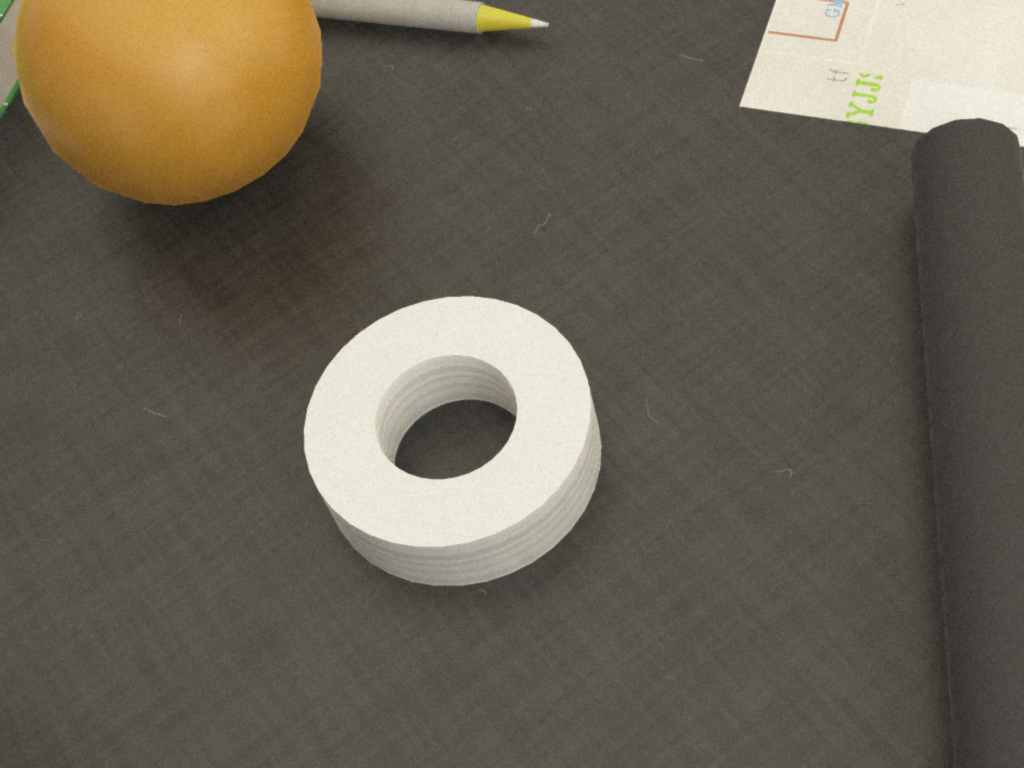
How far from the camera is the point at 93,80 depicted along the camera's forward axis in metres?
0.384

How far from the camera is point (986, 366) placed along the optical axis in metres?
0.341

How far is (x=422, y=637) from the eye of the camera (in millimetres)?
357

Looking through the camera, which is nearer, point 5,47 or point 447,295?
point 447,295

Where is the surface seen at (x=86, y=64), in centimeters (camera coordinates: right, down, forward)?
(-9.8, -7.4, 38.3)

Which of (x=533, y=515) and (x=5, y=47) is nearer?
(x=533, y=515)

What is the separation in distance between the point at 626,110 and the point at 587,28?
32mm

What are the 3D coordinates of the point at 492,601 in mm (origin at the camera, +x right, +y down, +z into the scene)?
(-4, 47, 359)

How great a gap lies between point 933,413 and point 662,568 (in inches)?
2.59

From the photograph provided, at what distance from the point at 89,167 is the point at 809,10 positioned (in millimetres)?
189

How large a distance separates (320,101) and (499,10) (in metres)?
0.054

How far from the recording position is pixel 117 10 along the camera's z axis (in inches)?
15.01

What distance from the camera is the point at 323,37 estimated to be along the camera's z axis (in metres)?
0.461

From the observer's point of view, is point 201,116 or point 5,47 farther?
point 5,47

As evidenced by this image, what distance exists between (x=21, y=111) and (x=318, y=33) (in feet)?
0.337

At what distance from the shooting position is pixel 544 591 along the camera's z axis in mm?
358

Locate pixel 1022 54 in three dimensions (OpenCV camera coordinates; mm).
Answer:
(128, -83, 416)

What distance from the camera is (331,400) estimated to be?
371 mm

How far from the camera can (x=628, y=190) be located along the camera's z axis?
16.29 inches

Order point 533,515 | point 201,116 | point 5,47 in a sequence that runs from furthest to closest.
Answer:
point 5,47 > point 201,116 > point 533,515

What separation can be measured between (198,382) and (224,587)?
0.057 metres

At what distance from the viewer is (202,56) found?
0.383 metres

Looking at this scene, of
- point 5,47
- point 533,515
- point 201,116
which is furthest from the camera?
point 5,47
